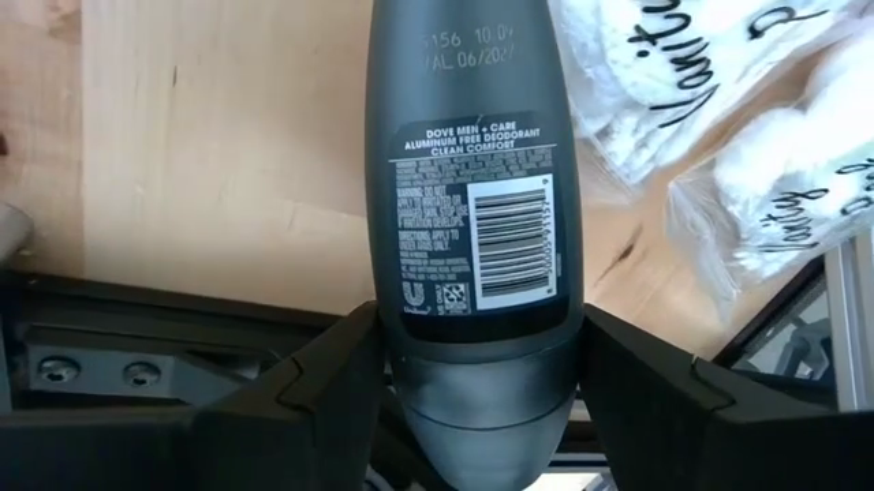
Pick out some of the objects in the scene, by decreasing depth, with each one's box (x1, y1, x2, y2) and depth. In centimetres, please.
1. clear plastic bag: [668, 20, 874, 319]; 14.1 cm
2. clear plastic bag: [550, 0, 863, 203]; 10.9 cm

